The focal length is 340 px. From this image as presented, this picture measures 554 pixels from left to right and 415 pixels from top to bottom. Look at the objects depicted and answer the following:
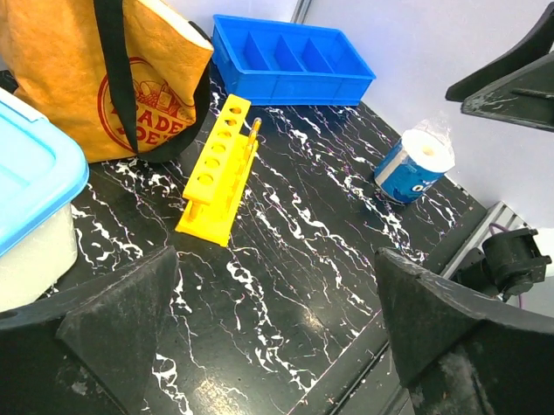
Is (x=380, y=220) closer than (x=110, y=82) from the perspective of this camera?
No

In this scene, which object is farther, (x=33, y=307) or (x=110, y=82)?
(x=110, y=82)

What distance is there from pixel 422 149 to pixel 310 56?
1.285ft

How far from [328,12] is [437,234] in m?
0.651

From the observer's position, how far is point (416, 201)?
720mm

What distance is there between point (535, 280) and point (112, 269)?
613 millimetres

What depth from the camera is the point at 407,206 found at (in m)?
0.701

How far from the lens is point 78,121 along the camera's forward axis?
0.463 m

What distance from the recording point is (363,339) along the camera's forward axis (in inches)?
19.84

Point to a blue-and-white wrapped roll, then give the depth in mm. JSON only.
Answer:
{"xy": [416, 164], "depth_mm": 623}

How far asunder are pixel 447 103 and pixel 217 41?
21.55 inches

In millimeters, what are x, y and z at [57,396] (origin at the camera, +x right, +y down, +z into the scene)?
(-47, 40, 72)

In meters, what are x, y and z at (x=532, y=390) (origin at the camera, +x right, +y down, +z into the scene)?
(0.046, 0.033, 0.060)

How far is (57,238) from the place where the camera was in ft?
1.164

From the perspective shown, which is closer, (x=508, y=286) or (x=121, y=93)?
(x=121, y=93)

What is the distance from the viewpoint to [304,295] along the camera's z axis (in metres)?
0.512

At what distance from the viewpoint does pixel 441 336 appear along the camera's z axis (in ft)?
0.290

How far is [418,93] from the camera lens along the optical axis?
0.840 meters
